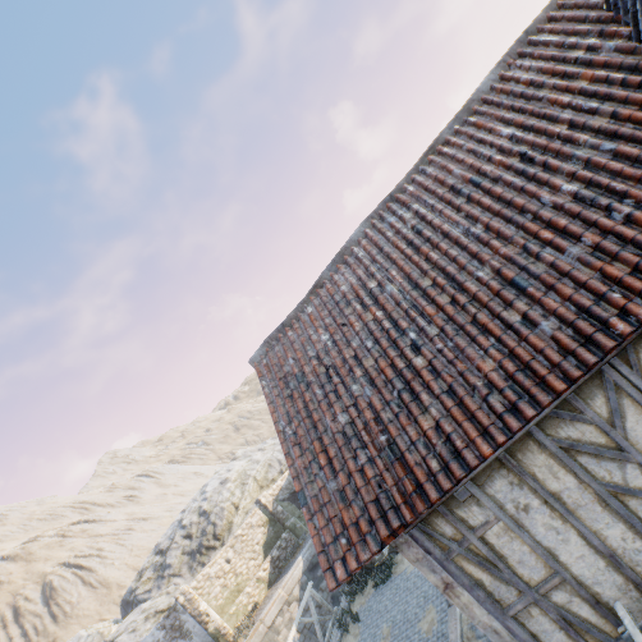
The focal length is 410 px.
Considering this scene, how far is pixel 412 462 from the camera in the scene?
14.8 ft

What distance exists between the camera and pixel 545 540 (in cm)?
407

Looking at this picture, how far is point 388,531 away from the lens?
4.40 m

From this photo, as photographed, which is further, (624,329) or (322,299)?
(322,299)

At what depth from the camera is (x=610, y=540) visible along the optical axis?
3910 millimetres

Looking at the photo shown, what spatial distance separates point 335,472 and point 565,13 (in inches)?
277

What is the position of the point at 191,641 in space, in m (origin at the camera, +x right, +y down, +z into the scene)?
(-5.89, 14.66, 18.09)

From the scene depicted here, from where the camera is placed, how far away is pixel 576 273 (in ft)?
13.5

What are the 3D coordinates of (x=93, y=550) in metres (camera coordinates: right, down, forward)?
(-29.84, 30.38, 53.40)

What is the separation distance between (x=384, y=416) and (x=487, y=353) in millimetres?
1483

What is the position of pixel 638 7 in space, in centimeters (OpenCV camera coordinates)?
(353, -347, 462)

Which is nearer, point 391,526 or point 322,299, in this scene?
point 391,526

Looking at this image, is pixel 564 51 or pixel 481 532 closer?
pixel 481 532

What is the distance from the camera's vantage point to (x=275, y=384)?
7.12 m

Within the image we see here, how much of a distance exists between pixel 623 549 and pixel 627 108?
4701 mm

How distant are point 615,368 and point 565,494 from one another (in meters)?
1.36

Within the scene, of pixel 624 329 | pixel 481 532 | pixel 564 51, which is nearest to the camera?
pixel 624 329

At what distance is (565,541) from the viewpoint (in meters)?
4.03

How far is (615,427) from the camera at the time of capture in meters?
3.78

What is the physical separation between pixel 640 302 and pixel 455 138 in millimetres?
3922

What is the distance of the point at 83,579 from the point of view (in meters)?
47.2

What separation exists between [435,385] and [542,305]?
144cm

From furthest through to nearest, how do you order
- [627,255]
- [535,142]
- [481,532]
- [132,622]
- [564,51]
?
1. [132,622]
2. [564,51]
3. [535,142]
4. [481,532]
5. [627,255]
